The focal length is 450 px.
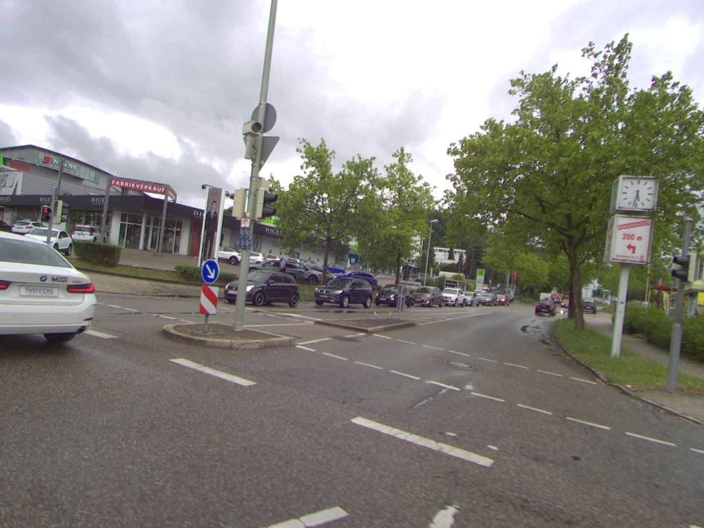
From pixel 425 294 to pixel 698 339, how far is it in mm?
21506

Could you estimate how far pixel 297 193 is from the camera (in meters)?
26.8

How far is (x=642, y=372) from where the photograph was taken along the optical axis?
10.9 meters

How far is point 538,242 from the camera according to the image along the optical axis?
1269 inches

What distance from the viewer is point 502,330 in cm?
2113

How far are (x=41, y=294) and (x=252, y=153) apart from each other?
478 cm

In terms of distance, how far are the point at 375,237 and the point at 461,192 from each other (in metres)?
11.3

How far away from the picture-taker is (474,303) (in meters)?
47.4

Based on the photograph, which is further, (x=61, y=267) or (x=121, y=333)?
(x=121, y=333)

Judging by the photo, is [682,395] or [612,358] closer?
[682,395]

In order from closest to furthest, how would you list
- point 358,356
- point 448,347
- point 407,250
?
point 358,356, point 448,347, point 407,250

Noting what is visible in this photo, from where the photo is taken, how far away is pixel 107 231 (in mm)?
44253

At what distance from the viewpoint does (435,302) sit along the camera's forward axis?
3663cm

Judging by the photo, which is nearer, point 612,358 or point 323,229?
point 612,358

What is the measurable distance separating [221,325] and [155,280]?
16.0 m

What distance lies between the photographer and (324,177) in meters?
28.5

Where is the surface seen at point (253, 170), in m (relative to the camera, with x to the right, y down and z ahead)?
(-1.95, -1.77, 8.90)

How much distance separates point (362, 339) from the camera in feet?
37.3

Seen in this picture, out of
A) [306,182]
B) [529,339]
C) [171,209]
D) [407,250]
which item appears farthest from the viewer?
[171,209]

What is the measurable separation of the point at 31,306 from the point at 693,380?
12860 millimetres

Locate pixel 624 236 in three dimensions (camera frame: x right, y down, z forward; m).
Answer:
(7.93, -0.78, 13.33)

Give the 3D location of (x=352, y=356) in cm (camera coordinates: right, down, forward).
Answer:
(1, 172, 867)

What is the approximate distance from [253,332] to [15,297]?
4617 mm
